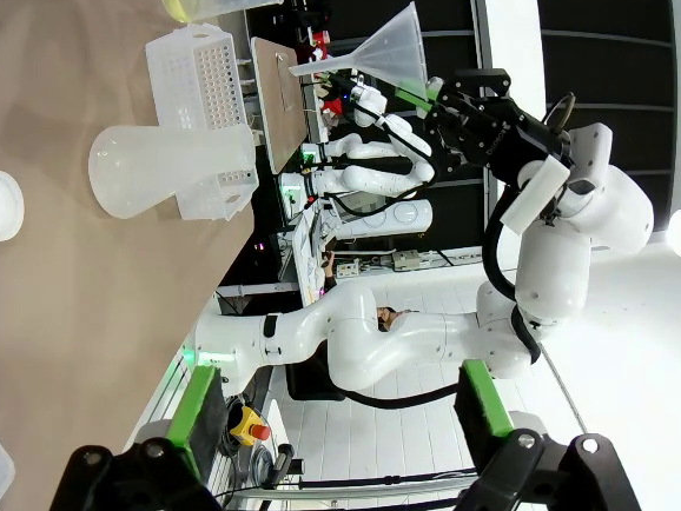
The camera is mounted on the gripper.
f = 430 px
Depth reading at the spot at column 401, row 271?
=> The depth of the spot at column 401, row 271 is 4.75 m.
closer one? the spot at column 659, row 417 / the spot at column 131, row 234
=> When the spot at column 659, row 417 and the spot at column 131, row 234 are compared by distance to the camera, the closer is the spot at column 131, row 234.
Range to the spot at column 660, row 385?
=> The spot at column 660, row 385 is at a depth of 2.41 m.
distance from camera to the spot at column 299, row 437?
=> The spot at column 299, row 437 lies at roughly 2.78 m from the camera.
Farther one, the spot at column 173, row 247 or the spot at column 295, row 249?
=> In terms of distance to the camera, between the spot at column 173, row 247 and the spot at column 295, row 249 the larger belongs to the spot at column 295, row 249.
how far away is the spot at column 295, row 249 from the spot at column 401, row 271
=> distance from the spot at column 401, row 271 to the spot at column 295, row 249 is roughly 2.94 m
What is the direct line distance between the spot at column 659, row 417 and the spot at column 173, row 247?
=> A straight line from the spot at column 659, row 417 to the spot at column 173, row 247 would be 3.09 m long.
